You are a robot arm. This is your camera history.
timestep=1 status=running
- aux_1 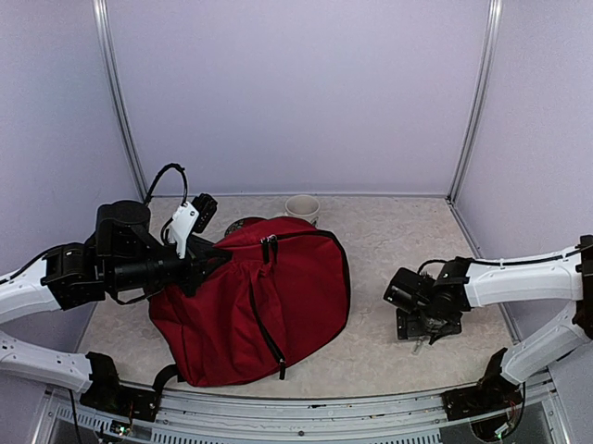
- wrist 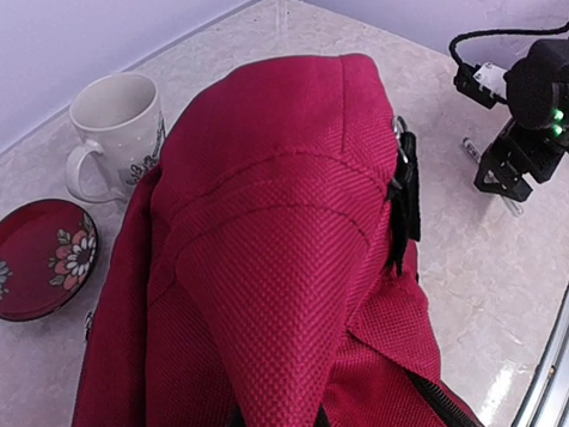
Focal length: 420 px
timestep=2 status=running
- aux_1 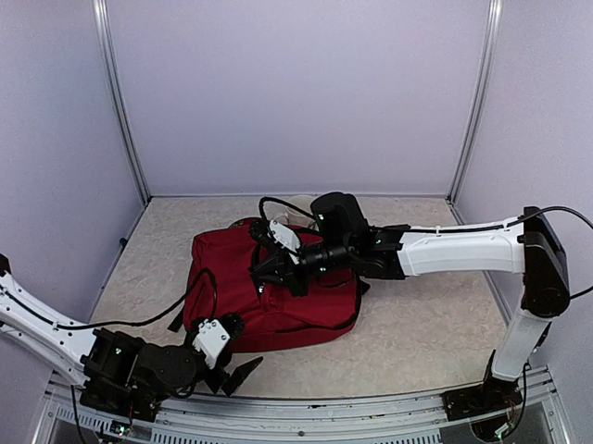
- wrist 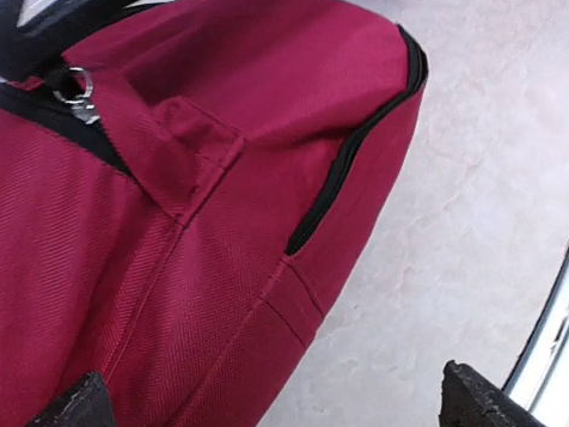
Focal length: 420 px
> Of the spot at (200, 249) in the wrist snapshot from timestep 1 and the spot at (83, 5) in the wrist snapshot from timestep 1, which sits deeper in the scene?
the spot at (83, 5) in the wrist snapshot from timestep 1
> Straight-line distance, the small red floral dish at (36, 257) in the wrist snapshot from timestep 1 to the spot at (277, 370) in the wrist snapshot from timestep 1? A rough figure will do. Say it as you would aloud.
forty-four centimetres
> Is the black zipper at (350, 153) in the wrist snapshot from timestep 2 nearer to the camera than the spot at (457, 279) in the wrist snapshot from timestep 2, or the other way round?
the black zipper at (350, 153) in the wrist snapshot from timestep 2
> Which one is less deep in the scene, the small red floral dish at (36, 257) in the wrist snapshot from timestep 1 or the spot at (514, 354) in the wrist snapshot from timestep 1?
the spot at (514, 354) in the wrist snapshot from timestep 1
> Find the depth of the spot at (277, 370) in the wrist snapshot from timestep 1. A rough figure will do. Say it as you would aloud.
seven centimetres
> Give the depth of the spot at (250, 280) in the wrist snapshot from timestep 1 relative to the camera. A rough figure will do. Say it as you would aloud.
seven centimetres
